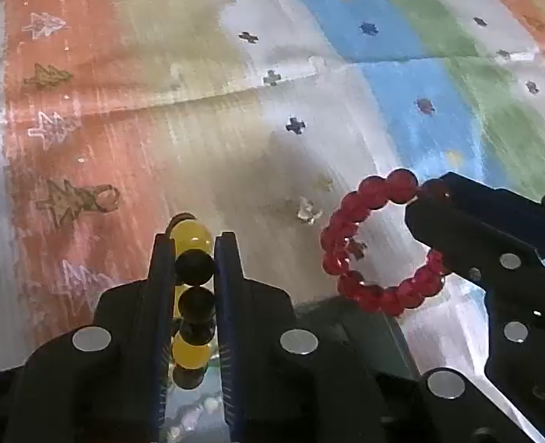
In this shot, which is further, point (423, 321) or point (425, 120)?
point (425, 120)

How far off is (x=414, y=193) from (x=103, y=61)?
1.020ft

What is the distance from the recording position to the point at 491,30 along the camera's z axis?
537 millimetres

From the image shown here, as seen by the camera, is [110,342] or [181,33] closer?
[110,342]

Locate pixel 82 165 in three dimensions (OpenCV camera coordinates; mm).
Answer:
(-138, -39, 327)

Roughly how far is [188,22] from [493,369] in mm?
405

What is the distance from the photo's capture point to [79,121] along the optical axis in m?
0.344

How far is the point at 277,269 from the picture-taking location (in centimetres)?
32.7

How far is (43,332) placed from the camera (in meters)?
0.261

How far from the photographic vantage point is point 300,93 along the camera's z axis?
0.402m

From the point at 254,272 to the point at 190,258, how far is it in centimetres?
20.7

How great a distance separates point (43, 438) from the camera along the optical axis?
0.186 ft

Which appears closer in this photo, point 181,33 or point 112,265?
point 112,265

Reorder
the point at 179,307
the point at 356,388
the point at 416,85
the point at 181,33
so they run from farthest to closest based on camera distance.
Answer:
the point at 416,85 > the point at 181,33 > the point at 179,307 > the point at 356,388

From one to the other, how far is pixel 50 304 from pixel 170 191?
11.8 cm

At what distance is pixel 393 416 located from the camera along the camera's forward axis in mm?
75

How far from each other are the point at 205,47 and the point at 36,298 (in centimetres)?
26.4

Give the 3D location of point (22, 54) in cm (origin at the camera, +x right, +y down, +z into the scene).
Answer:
(-21.9, -14.3, 36.1)

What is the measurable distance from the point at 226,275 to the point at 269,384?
3.4cm

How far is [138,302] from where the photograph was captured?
0.095m

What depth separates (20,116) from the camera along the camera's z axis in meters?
0.331

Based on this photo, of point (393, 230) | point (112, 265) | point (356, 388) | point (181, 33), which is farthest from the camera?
point (181, 33)

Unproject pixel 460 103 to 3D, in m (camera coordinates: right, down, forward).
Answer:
(0.193, -0.110, 0.449)
